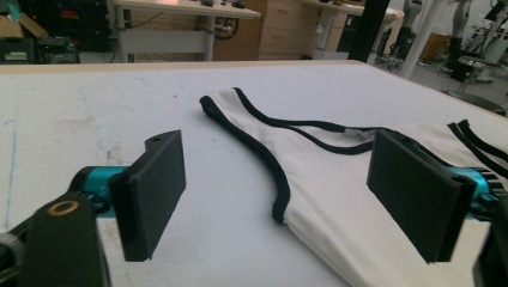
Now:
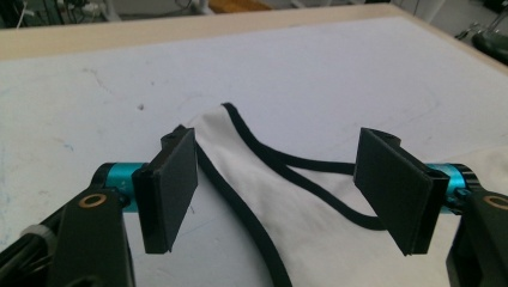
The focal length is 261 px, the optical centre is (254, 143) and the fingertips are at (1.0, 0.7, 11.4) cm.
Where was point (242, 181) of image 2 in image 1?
[246, 125]
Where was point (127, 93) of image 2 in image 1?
[165, 90]
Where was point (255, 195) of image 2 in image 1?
[255, 131]
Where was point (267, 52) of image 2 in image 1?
[262, 75]
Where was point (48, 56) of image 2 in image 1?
[111, 71]
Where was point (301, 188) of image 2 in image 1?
[286, 128]
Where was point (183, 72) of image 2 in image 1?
[203, 81]
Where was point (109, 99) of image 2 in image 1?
[153, 92]
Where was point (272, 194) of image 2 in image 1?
[267, 130]
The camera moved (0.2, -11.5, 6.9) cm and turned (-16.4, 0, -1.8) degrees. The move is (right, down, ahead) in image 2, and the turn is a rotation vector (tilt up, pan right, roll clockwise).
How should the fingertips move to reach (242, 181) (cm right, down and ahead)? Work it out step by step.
Match in image 1: (246, 125)
Lens distortion: small
Without the rotation = (246, 125) rotated by (16.4, 0, 1.8) degrees = (247, 46)
Shift in y = 46 − 181 = -135 px
Pixels from centre = 46 − 143 = -97 px
Depth = (focal length × move down − pixels from centre × move ahead) ÷ shift = (261 × (-11.5) − (-97) × 6.9) ÷ (-135) = (-3001.5 − (-669.3)) ÷ (-135) = -2332.2 ÷ (-135) = 17.3 cm
Right of the camera = (x − centre x) × depth ÷ focal length = (242 − 254) × 17.3 ÷ 261 = -0.8 cm
Down from the camera = (y − centre y) × depth ÷ focal length = (181 − 143) × 17.3 ÷ 261 = 2.5 cm
From the fingertips = (right, down, depth) − fingertips = (-0.8, 2.5, 17.3) − (1.0, 0.7, 11.4) = (-1.8, 1.8, 5.9) cm
Would the fingertips close on that exact spot? no
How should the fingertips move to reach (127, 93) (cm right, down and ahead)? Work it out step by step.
Match in image 1: (165, 90)
Lens distortion: small
Without the rotation = (165, 90) rotated by (16.4, 0, 1.8) degrees = (158, 2)
Shift in y = 2 − 93 = -91 px
Pixels from centre = 2 − 143 = -141 px
Depth = (focal length × move down − pixels from centre × move ahead) ÷ shift = (261 × (-11.5) − (-141) × 6.9) ÷ (-91) = (-3001.5 − (-972.9)) ÷ (-91) = -2028.6 ÷ (-91) = 22.3 cm
Right of the camera = (x − centre x) × depth ÷ focal length = (127 − 254) × 22.3 ÷ 261 = -10.9 cm
Down from the camera = (y − centre y) × depth ÷ focal length = (93 − 143) × 22.3 ÷ 261 = -4.3 cm
From the fingertips = (right, down, depth) − fingertips = (-10.9, -4.3, 22.3) − (1.0, 0.7, 11.4) = (-11.9, -5.0, 10.9) cm
Would the fingertips close on that exact spot? no
